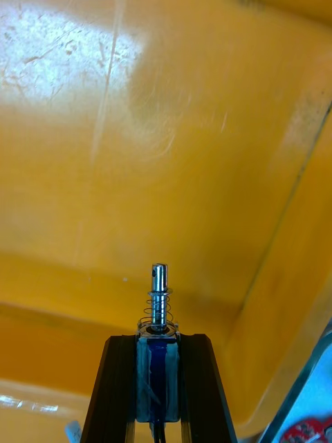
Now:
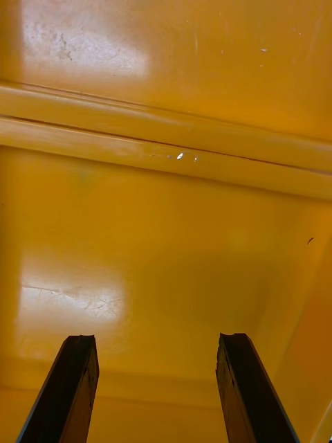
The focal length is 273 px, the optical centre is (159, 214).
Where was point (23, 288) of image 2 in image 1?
out of view
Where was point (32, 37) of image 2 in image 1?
out of view
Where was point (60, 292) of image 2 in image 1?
out of view
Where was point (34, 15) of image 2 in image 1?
out of view
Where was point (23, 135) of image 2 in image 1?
out of view
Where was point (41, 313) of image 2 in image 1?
out of view
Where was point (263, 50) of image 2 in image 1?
[123, 280]
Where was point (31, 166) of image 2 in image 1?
out of view
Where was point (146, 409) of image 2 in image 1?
out of view
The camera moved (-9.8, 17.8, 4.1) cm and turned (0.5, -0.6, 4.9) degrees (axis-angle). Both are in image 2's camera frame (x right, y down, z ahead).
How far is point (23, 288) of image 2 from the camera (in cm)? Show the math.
Match in image 1: out of view, so can't triangulate
Depth ≈ 25.3 cm
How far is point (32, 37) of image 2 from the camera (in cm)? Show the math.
Match in image 1: out of view, so can't triangulate
Depth ≈ 18.9 cm
